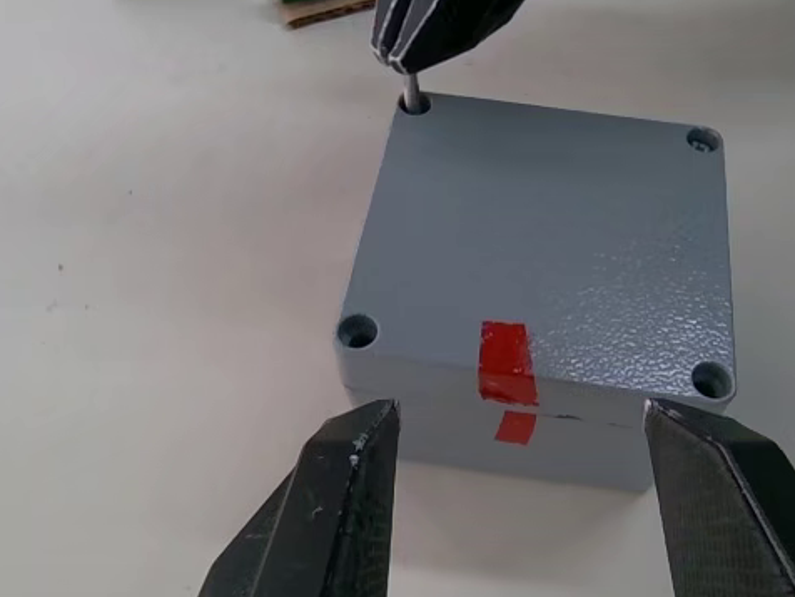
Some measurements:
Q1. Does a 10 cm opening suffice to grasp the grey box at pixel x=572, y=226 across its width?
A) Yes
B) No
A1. A

